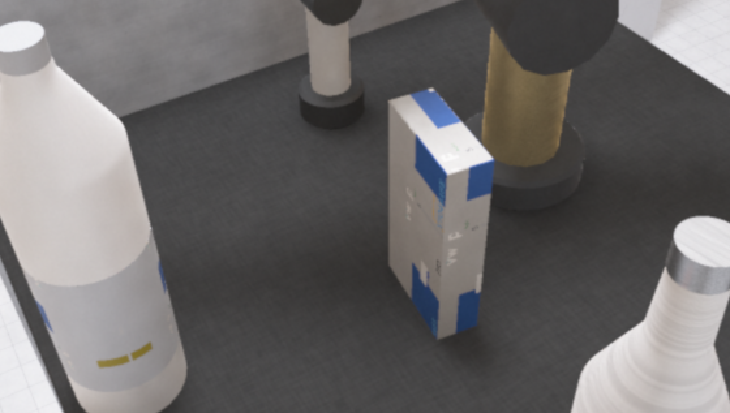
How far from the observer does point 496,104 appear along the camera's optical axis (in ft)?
2.619

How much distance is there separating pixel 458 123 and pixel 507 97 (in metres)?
0.154

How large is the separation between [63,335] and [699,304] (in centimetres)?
41.5

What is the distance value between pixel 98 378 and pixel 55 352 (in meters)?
0.108

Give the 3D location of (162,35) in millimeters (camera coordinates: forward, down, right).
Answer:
(922, -175, -208)

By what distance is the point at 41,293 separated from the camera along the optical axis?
1.908ft

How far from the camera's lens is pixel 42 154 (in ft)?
1.664

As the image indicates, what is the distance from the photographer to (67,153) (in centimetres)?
51.2

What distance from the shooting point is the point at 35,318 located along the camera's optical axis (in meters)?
0.749

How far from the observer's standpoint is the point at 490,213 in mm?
833

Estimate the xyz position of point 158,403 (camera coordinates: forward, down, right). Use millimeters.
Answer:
(672, 149, -157)

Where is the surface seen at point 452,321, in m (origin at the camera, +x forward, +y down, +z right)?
(0.716, 0.092, 0.070)

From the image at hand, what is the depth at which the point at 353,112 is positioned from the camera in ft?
3.022

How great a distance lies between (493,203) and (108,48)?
1.348 ft

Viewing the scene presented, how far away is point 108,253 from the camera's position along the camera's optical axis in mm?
560

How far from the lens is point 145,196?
2.819ft
